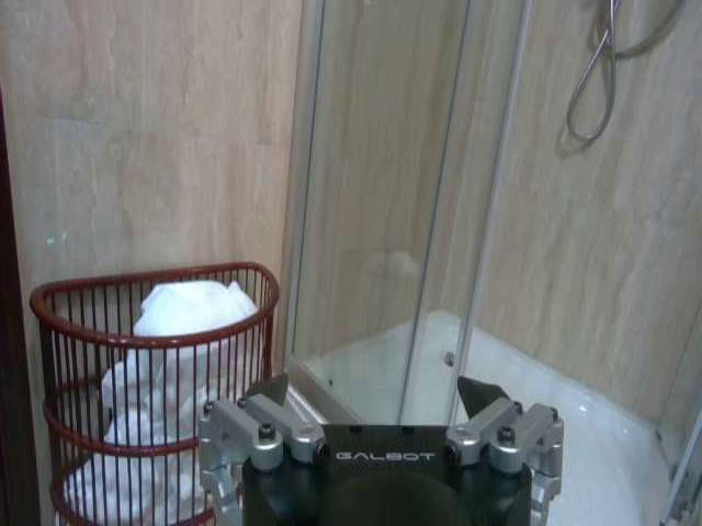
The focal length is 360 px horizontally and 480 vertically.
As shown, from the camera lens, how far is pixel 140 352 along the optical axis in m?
0.576

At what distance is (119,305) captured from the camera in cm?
68.7

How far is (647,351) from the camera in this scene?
1096 mm

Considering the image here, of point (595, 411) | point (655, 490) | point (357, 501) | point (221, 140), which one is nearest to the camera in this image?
point (357, 501)

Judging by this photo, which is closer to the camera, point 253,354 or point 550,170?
point 253,354

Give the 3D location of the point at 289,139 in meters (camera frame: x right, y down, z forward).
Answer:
(-0.161, -0.226, 0.852)

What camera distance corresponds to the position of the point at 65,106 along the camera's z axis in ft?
1.903

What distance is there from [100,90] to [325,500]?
0.694m

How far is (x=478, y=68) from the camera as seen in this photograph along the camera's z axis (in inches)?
23.08

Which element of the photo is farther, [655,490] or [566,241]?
[566,241]

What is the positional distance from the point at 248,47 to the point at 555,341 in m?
1.196

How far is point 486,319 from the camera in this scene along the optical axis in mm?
1429

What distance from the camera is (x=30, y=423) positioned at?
62.9 centimetres

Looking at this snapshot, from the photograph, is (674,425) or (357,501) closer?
(357,501)

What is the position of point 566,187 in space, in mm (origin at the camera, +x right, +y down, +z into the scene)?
(719, -202, 1224)

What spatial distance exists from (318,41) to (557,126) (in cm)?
88.7

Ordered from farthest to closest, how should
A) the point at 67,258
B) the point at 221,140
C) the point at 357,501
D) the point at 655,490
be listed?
the point at 655,490
the point at 221,140
the point at 67,258
the point at 357,501

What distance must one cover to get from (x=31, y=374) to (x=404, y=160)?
2.373ft

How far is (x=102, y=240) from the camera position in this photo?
2.144ft

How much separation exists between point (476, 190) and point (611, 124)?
0.834 meters

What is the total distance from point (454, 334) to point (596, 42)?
997 mm

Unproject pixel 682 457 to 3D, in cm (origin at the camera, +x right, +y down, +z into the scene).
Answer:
(70.2, 31.0, 77.3)

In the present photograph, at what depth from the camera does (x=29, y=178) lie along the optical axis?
571mm
